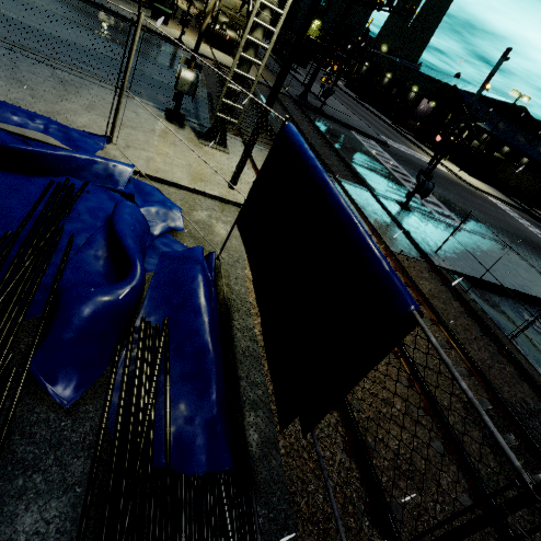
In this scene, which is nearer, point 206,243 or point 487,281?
point 206,243

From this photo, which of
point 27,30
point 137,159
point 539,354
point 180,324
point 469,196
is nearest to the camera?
point 180,324

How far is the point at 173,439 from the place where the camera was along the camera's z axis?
4.27 metres

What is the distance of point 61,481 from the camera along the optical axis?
3668mm

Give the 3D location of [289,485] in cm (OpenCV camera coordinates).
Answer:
(24, 263, 460)

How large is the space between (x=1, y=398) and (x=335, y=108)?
120 ft

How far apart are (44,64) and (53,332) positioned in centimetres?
1047

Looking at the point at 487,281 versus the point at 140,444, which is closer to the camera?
the point at 140,444

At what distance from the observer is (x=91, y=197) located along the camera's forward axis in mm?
6734

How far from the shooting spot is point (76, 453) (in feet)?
12.7

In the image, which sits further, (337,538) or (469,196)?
(469,196)

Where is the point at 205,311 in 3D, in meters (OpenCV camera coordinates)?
(-1.02, 0.61, 5.58)

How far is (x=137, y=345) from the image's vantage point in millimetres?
4817

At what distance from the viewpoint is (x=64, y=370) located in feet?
13.8

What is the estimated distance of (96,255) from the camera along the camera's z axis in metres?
5.72

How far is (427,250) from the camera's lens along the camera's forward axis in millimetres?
13573

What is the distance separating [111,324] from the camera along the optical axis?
4664 millimetres

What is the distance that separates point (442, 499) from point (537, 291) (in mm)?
14764

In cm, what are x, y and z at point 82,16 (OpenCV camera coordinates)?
(-1019, -1380, 1795)

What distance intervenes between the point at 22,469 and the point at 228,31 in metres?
10.2

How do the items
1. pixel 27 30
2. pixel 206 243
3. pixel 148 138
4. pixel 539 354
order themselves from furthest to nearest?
pixel 27 30
pixel 539 354
pixel 148 138
pixel 206 243

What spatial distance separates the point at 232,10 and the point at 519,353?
3179cm

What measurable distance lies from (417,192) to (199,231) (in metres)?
12.1
